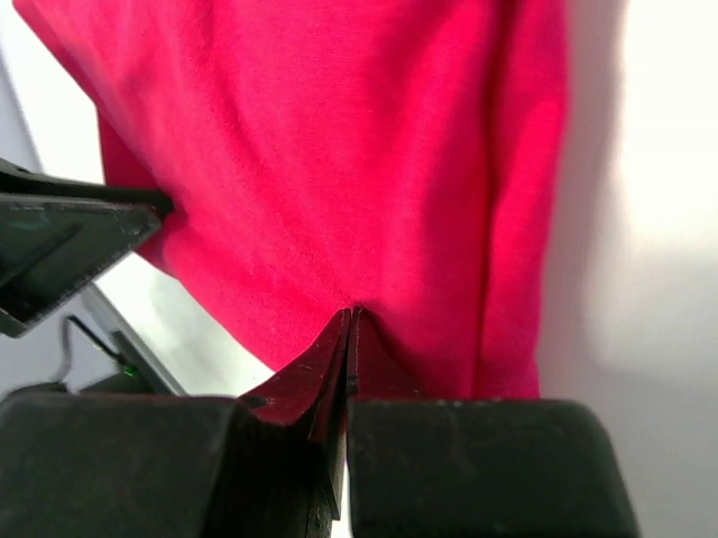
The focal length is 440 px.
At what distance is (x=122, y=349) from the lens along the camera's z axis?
1.672 ft

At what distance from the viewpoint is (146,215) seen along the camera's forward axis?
0.218m

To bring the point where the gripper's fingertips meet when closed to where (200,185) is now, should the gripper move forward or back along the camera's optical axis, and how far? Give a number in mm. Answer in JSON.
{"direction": "forward", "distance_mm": 55}

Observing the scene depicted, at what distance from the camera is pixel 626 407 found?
97mm

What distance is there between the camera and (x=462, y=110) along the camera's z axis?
0.318 ft

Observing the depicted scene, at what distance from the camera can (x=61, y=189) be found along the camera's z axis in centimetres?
23.1

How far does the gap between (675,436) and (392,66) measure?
0.337 feet

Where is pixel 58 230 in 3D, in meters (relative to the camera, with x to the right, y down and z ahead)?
(-0.146, -0.017, 0.205)

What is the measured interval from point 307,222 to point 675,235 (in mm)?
106

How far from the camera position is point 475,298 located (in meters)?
0.114

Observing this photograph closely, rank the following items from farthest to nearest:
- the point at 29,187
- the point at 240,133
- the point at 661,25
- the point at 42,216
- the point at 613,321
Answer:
the point at 29,187 > the point at 42,216 > the point at 240,133 > the point at 613,321 > the point at 661,25

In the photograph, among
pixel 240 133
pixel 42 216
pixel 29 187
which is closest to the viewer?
pixel 240 133

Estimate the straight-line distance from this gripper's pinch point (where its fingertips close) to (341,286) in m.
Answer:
0.012

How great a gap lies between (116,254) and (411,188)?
174mm

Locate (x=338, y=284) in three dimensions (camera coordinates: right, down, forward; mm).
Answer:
(-10, 6, 152)

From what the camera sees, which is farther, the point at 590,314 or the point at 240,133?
the point at 240,133

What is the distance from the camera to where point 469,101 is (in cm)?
9.6

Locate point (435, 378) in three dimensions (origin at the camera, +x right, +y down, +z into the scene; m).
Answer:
(0.019, 0.032, 0.125)

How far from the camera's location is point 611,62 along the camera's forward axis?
7.8 centimetres

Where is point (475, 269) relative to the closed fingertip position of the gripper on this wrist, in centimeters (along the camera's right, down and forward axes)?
(3.2, -1.8, -3.8)

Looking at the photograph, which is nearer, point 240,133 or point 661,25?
point 661,25

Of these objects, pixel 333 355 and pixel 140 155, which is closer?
pixel 333 355

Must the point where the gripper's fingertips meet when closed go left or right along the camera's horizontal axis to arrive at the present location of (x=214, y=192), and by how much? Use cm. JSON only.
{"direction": "left", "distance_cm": 6.1}

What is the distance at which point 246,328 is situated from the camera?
0.665ft

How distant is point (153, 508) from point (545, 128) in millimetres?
91

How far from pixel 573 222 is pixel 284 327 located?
0.125 meters

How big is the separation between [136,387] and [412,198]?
46.3 cm
